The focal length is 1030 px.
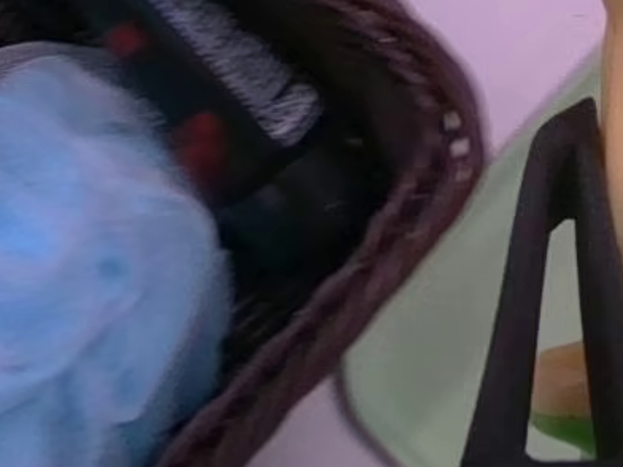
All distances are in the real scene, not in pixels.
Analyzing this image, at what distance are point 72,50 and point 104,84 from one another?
2.3cm

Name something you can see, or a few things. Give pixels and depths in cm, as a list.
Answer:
- black tube (191, 69): 29.9 cm

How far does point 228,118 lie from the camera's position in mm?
301

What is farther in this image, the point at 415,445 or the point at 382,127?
the point at 415,445

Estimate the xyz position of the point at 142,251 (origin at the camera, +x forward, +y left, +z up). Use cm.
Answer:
(28.9, 4.3, -0.4)

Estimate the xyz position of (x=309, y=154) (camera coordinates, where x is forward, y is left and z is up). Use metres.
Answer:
(0.308, -0.001, 0.023)

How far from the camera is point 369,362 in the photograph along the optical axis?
34.9cm

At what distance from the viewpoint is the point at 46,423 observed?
281 mm

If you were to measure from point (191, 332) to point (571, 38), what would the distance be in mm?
170

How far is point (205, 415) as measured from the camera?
0.850 feet

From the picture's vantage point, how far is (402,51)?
0.268 m

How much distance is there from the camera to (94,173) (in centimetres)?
29.1

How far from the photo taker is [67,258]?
0.278 meters

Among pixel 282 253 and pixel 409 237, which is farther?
pixel 282 253

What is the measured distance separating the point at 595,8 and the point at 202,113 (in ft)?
0.495

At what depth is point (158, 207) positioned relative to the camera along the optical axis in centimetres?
29.4

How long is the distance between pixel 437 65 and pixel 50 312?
115 millimetres
